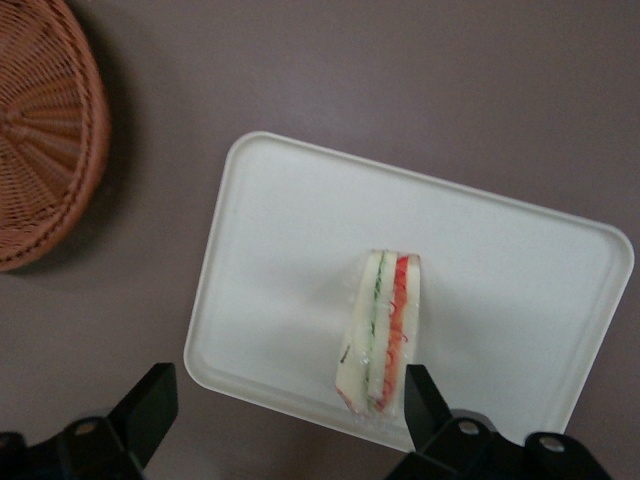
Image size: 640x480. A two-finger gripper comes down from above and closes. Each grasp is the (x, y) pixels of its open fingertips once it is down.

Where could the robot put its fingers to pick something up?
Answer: [[335, 321], [424, 343]]

